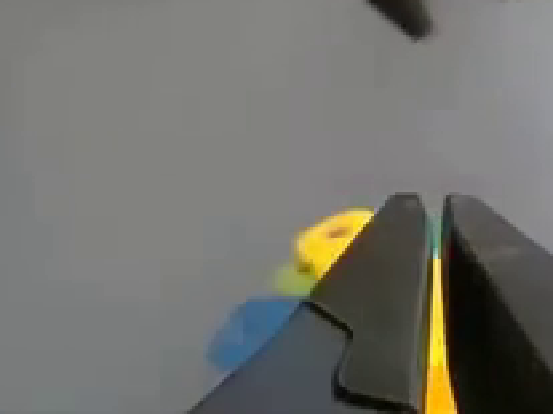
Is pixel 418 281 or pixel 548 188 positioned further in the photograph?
pixel 548 188

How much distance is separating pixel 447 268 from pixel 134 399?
0.26m

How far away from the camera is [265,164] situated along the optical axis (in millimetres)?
439

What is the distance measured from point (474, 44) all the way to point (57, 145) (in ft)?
0.83

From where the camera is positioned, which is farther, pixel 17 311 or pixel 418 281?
pixel 17 311

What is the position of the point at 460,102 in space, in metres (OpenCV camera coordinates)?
(0.104, -0.058, 0.476)

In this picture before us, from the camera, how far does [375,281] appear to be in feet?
0.26

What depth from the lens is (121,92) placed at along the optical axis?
1.607 ft

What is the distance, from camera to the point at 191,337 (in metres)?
0.36

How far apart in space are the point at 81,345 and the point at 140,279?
4.0 centimetres

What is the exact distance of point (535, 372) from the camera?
0.07 m

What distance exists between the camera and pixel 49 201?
16.61 inches

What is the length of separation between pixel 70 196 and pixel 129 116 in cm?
6.7

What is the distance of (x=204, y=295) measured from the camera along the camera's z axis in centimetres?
37.5

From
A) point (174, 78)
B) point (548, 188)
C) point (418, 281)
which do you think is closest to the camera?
point (418, 281)

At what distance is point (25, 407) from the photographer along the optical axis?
33.8 cm

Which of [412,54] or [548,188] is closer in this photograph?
[548,188]

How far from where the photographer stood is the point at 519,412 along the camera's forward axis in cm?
7.2

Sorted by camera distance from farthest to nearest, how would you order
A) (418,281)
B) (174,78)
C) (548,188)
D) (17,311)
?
(174,78)
(548,188)
(17,311)
(418,281)

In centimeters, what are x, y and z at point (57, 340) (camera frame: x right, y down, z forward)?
(-8.5, 5.1, 36.1)

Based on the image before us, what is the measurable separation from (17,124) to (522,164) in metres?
0.26

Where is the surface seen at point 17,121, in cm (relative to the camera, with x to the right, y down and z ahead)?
(-13.5, -4.6, 46.9)

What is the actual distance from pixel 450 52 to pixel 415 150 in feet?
0.33
